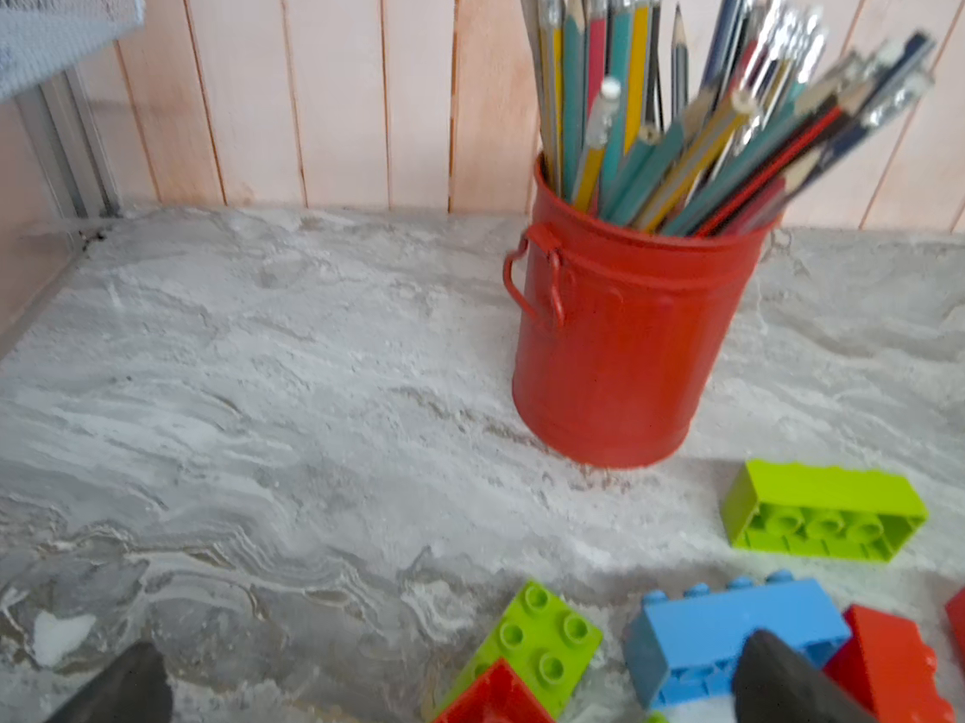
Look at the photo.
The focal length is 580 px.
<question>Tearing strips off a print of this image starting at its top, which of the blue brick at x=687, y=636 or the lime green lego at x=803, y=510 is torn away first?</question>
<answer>The lime green lego</answer>
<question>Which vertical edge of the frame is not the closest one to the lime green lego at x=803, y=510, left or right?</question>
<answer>Left</answer>
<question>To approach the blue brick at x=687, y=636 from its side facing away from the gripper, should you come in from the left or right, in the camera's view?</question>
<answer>Right</answer>
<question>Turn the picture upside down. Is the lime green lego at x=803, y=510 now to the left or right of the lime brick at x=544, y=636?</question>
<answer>Left</answer>
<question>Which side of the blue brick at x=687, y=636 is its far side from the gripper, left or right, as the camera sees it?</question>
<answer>Right</answer>
